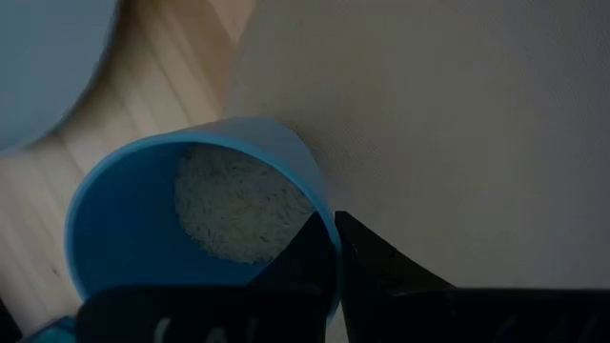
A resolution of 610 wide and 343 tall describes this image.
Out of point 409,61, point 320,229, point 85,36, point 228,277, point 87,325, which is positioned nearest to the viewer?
point 87,325

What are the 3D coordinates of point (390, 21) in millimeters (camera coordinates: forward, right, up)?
(157, 43, 78)

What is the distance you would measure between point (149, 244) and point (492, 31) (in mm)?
186

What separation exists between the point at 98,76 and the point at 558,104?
26.1cm

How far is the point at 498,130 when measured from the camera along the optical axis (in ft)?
0.520

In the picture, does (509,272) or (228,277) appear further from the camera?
(509,272)

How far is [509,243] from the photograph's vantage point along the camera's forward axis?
0.168 metres

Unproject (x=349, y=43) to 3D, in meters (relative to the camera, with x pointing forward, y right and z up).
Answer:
(0.162, 0.022, 0.069)

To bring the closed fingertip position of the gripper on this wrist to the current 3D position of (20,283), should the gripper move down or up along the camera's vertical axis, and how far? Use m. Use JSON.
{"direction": "down", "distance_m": 0.066}

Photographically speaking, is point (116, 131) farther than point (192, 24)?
Yes

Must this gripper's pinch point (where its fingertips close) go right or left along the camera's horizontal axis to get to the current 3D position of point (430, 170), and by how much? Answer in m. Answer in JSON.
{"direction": "right", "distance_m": 0.057}

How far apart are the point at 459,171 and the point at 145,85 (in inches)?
7.55

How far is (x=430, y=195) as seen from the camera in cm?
17.0

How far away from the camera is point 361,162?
173 millimetres

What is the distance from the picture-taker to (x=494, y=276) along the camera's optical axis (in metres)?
0.172

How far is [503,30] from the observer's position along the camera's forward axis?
0.150 m

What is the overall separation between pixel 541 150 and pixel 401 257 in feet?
0.440

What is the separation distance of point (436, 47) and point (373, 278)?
0.449 ft

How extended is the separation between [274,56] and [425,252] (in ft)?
0.458

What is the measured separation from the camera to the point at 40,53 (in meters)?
0.194

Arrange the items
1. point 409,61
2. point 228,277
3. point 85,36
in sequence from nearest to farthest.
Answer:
1. point 228,277
2. point 409,61
3. point 85,36

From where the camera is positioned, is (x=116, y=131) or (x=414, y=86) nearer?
(x=414, y=86)

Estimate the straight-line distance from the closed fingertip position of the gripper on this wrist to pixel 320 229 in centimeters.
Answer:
2.2

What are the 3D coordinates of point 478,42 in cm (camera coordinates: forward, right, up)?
(15.2, 8.6, 6.6)

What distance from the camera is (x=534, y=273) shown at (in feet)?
0.553

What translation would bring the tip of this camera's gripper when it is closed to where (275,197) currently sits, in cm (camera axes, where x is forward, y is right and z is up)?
(3.5, -2.5, 0.8)

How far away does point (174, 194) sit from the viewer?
14.4cm
